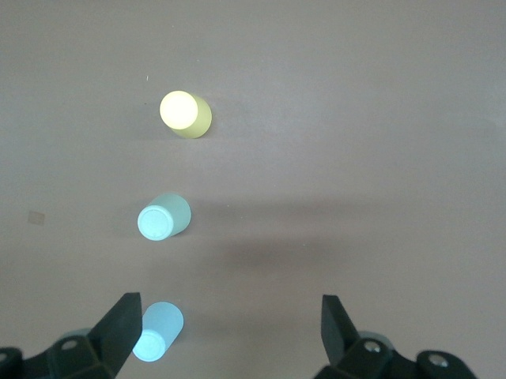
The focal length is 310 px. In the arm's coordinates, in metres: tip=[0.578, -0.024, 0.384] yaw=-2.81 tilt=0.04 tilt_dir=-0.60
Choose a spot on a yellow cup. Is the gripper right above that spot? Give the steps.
Yellow cup: at (185, 112)
Going straight down, the gripper lands at: (251, 205)
Gap right in the picture ≈ -0.093 m
Gap up in the picture ≈ 0.150 m
Picture right, in the arm's axes = (cos(yaw), sin(yaw)) = (cos(-2.81), sin(-2.81)) = (-0.946, -0.326)
Picture up, in the arm's axes = (-sin(yaw), cos(yaw)) = (0.326, -0.946)
Move = gap right × picture right + gap up × picture up = -0.093 × (-0.946, -0.326) + 0.150 × (0.326, -0.946) = (0.137, -0.112) m
Goal = tip + move = (0.578, -0.024) + (0.137, -0.112) = (0.715, -0.136) m
Length of the move = √(0.137² + (-0.112)²) = 0.177 m
Lined up (within 0.02 m)? 0.177 ≥ 0.02, so no
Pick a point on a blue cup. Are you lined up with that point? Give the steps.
Blue cup: at (166, 216)
Going straight down, the gripper lands at: (251, 205)
Gap right in the picture ≈ -0.130 m
Gap up in the picture ≈ -0.005 m
Picture right, in the arm's axes = (cos(yaw), sin(yaw)) = (cos(-2.81), sin(-2.81)) = (-0.946, -0.326)
Picture up, in the arm's axes = (-sin(yaw), cos(yaw)) = (0.326, -0.946)
Move = gap right × picture right + gap up × picture up = -0.130 × (-0.946, -0.326) + (-0.005) × (0.326, -0.946) = (0.121, 0.047) m
Goal = tip + move = (0.578, -0.024) + (0.121, 0.047) = (0.699, 0.023) m
Length of the move = √(0.121² + 0.047²) = 0.130 m
Lined up (within 0.02 m)? 0.130 ≥ 0.02, so no
